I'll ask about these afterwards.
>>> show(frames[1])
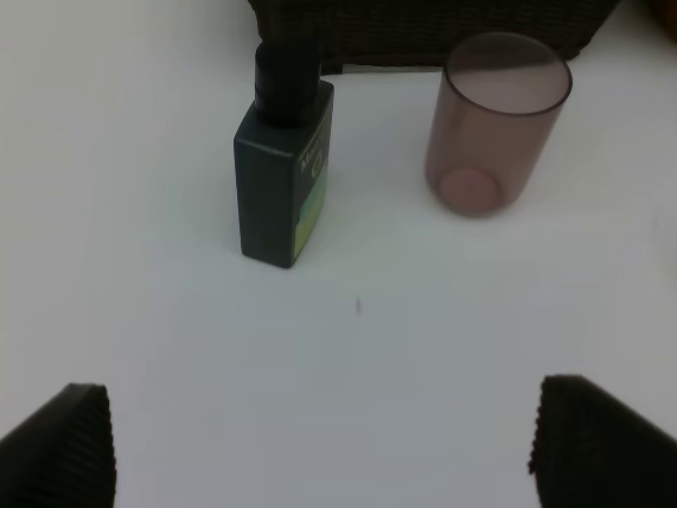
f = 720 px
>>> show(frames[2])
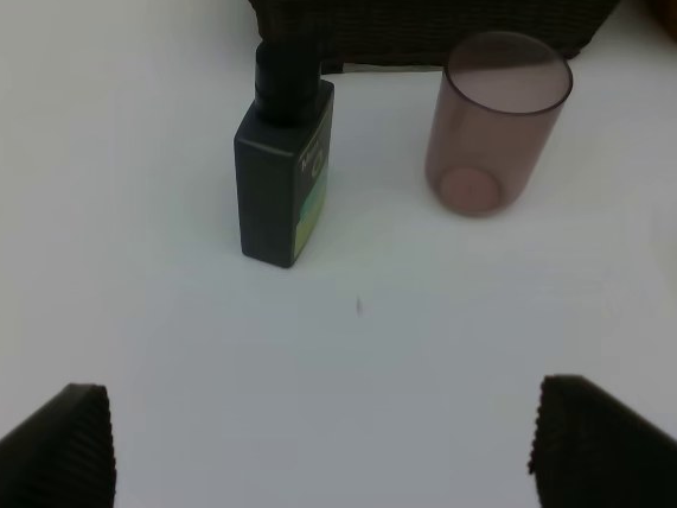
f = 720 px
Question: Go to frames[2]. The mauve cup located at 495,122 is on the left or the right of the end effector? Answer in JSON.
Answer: {"value": "right"}

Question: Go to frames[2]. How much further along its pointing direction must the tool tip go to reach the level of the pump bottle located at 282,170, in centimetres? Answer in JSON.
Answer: {"value_cm": 22.8}

